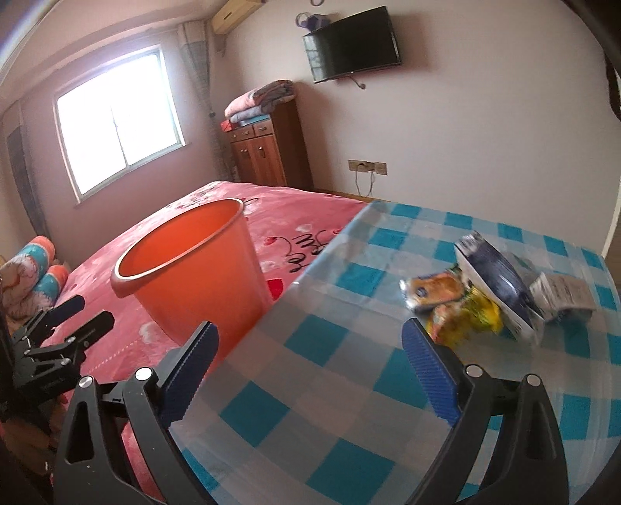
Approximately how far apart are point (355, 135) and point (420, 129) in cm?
53.8

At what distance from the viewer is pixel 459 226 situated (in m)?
0.391

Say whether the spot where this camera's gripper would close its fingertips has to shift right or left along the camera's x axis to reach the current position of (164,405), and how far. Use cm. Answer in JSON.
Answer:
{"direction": "left", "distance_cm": 4.9}

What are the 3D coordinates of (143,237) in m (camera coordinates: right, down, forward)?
(-0.277, -0.032, 0.321)

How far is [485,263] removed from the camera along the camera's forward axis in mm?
200

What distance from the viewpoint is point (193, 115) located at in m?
2.188

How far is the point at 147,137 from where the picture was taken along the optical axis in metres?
1.976

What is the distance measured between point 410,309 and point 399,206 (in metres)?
0.295

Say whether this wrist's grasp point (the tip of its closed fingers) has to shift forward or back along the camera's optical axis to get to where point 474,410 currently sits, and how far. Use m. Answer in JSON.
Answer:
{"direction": "back", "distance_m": 0.083}

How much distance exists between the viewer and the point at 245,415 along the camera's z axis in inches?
7.75

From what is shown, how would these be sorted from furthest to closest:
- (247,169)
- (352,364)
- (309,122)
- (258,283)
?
(247,169), (309,122), (258,283), (352,364)

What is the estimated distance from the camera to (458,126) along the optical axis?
104.6 cm

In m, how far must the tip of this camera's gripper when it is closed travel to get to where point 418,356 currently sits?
0.060

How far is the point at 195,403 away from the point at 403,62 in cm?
172.3

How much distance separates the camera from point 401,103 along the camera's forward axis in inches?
48.27

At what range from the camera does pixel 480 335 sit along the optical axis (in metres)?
0.213

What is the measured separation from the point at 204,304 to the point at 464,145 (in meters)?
1.507

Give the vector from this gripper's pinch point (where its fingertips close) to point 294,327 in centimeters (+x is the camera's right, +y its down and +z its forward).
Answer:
(-2.2, 4.9, 15.4)

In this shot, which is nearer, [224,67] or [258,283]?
[258,283]

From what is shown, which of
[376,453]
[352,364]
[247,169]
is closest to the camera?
[376,453]

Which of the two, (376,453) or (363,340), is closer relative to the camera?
(376,453)

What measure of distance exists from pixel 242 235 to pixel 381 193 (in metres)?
1.682

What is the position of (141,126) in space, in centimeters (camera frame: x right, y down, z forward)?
(-191.7, -146.6, 187.8)

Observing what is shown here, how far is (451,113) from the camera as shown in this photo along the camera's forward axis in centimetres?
103.0

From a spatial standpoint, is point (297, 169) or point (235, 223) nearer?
point (235, 223)

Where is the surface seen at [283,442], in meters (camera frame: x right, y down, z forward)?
(-0.026, 0.170, 0.171)

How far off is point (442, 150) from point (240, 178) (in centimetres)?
221.7
